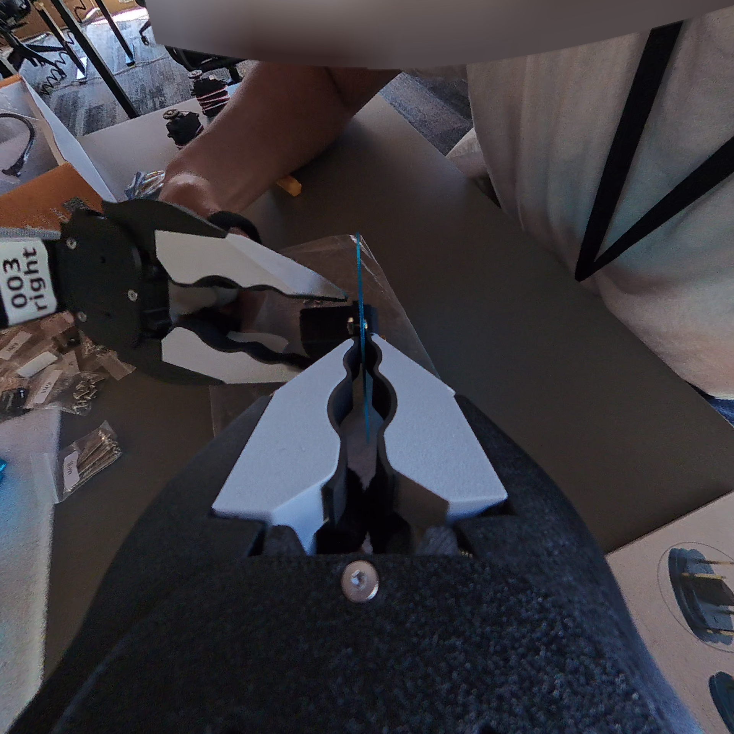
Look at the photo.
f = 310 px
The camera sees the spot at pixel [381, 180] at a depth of 354 millimetres.
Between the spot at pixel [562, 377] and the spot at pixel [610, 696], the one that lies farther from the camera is the spot at pixel [562, 377].
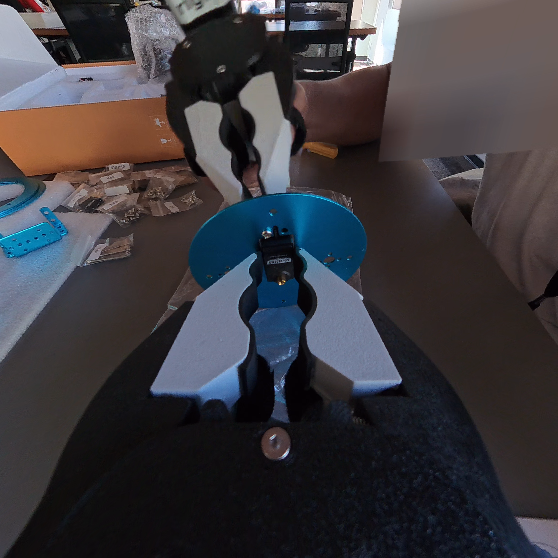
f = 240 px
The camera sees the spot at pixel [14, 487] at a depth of 143 millimetres.
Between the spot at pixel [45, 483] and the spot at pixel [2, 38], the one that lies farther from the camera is the spot at pixel [2, 38].
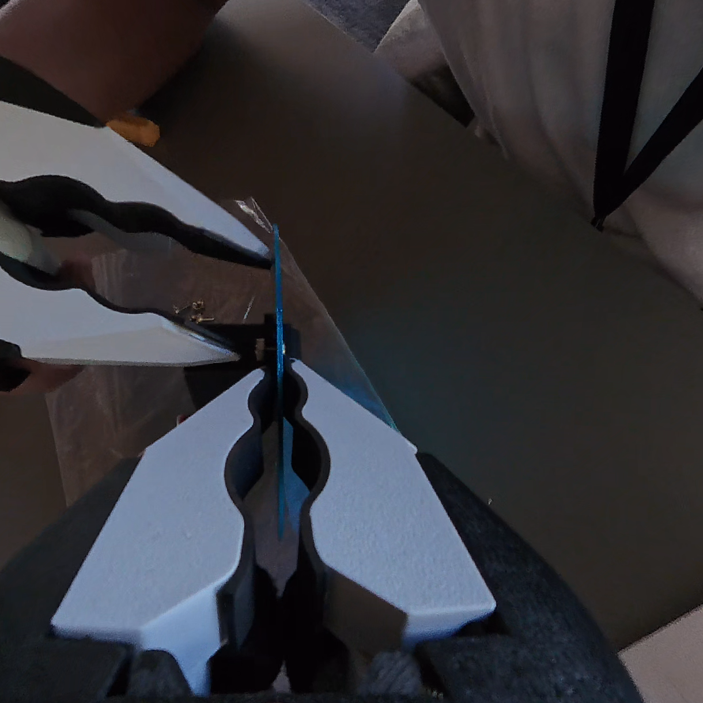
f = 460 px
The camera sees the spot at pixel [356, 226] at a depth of 301 millimetres.
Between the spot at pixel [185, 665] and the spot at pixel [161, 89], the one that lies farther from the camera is the spot at pixel [161, 89].
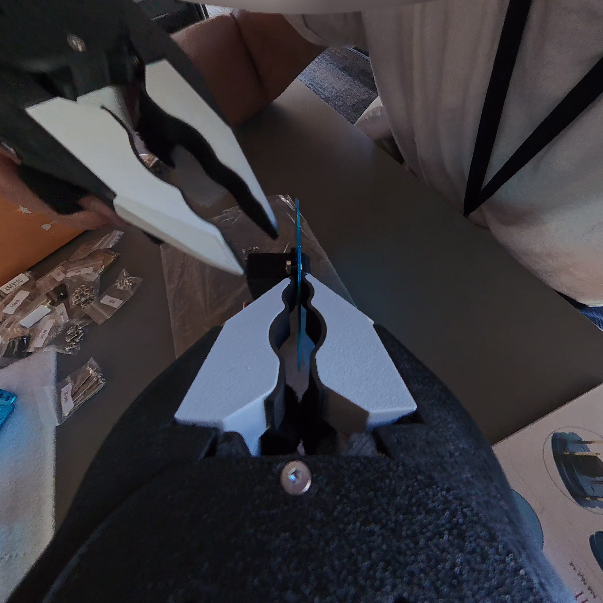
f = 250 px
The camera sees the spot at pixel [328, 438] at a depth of 190 millimetres.
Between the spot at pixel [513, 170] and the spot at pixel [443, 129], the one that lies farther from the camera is the spot at pixel [443, 129].
